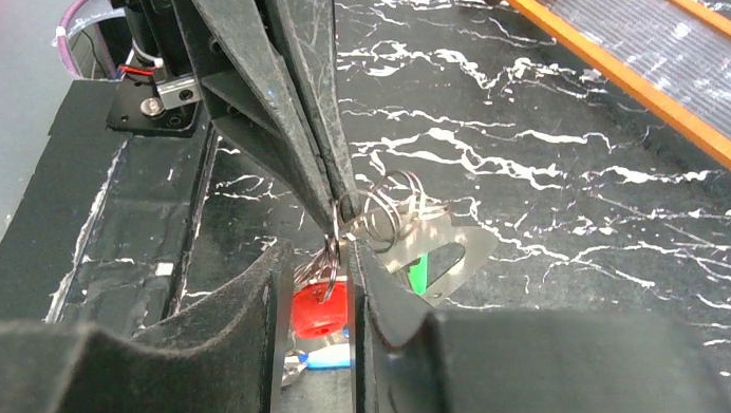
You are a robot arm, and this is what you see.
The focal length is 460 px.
> Depth reading at the blue tag? If something is missing from the image, reply "not visible".
around 0.279 meters
